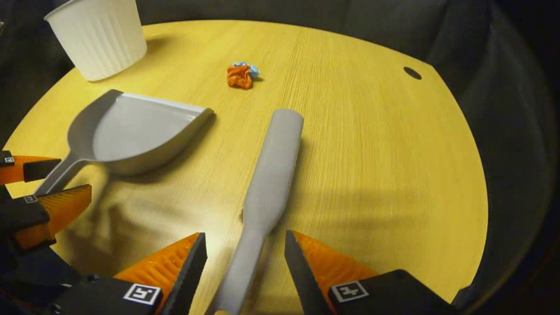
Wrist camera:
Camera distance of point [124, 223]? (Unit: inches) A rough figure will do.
7 in
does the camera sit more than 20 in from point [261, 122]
no
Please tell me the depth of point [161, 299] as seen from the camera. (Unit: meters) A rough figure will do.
0.06 m
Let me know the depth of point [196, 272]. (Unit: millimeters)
104 mm
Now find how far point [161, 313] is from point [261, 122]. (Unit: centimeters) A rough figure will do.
26 cm
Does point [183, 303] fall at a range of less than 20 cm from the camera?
yes
